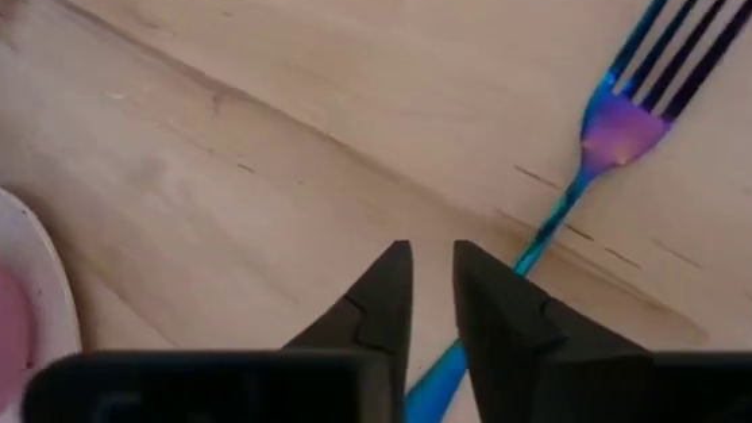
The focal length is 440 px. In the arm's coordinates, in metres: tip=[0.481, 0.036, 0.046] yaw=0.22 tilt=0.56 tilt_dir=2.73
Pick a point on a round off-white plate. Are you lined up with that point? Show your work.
Round off-white plate: at (4, 227)
Where the gripper would land: (495, 230)
Offset right in the image ≈ -0.318 m
Offset up in the image ≈ -0.016 m
Image right, in the arm's axes = (cos(yaw), sin(yaw)) = (cos(0.22), sin(0.22)) = (0.976, 0.218)
Image up, in the arm's axes = (-sin(yaw), cos(yaw)) = (-0.218, 0.976)
Move = offset right × image right + offset up × image up = -0.318 × (0.976, 0.218) + (-0.016) × (-0.218, 0.976) = (-0.307, -0.085) m
Goal = tip + move = (0.481, 0.036) + (-0.307, -0.085) = (0.174, -0.049) m
Length of the move = √((-0.307)² + (-0.085)²) = 0.319 m
Lined up (within 0.02 m)? 0.319 ≥ 0.02, so no
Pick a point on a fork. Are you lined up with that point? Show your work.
Fork: at (625, 126)
Where the gripper would land: (495, 230)
Offset right in the image ≈ 0.042 m
Offset up in the image ≈ 0.036 m
Image right, in the arm's axes = (cos(yaw), sin(yaw)) = (cos(0.22), sin(0.22)) = (0.976, 0.218)
Image up, in the arm's axes = (-sin(yaw), cos(yaw)) = (-0.218, 0.976)
Move = offset right × image right + offset up × image up = 0.042 × (0.976, 0.218) + 0.036 × (-0.218, 0.976) = (0.033, 0.044) m
Goal = tip + move = (0.481, 0.036) + (0.033, 0.044) = (0.514, 0.080) m
Length of the move = √(0.033² + 0.044²) = 0.055 m
Lined up (within 0.02 m)? 0.055 ≥ 0.02, so no
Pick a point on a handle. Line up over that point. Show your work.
Handle: at (434, 389)
Where the gripper would land: (495, 230)
Offset right in the image ≈ -0.022 m
Offset up in the image ≈ -0.063 m
Image right, in the arm's axes = (cos(yaw), sin(yaw)) = (cos(0.22), sin(0.22)) = (0.976, 0.218)
Image up, in the arm's axes = (-sin(yaw), cos(yaw)) = (-0.218, 0.976)
Move = offset right × image right + offset up × image up = -0.022 × (0.976, 0.218) + (-0.063) × (-0.218, 0.976) = (-0.008, -0.066) m
Goal = tip + move = (0.481, 0.036) + (-0.008, -0.066) = (0.473, -0.030) m
Length of the move = √((-0.008)² + (-0.066)²) = 0.066 m
Lined up already (within 0.02 m)? 0.066 ≥ 0.02, so no
